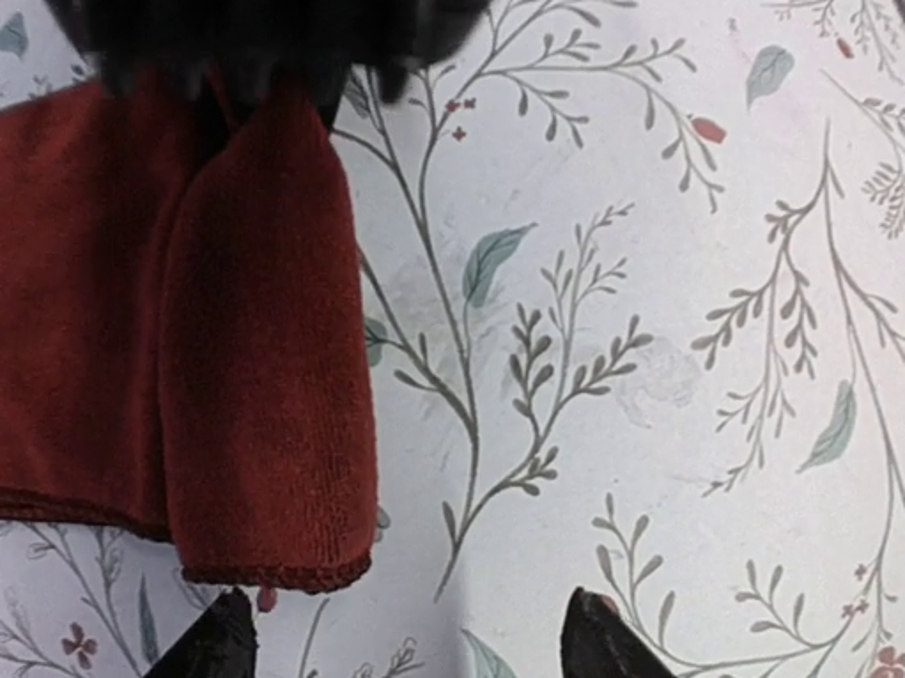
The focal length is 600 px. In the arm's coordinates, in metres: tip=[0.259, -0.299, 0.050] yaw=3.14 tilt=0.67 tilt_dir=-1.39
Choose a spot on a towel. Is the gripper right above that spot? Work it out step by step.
Towel: pixel (103, 326)
Spot straight below the gripper: (438, 569)
Offset right in the picture ≈ -0.093 m
Offset up in the picture ≈ 0.063 m
Picture right, in the arm's axes = (cos(yaw), sin(yaw)) = (cos(3.14), sin(3.14)) = (-1.000, 0.002)
Picture up, in the arm's axes = (-sin(yaw), cos(yaw)) = (-0.002, -1.000)
Move = offset right × picture right + offset up × picture up = -0.093 × (-1.000, 0.002) + 0.063 × (-0.002, -1.000) = (0.093, -0.063) m
Target = tip + move = (0.259, -0.299) + (0.093, -0.063) = (0.352, -0.362) m
Distance to move = √(0.093² + (-0.063)²) = 0.112 m
Lined up (within 0.02 m)? 0.112 ≥ 0.02, so no
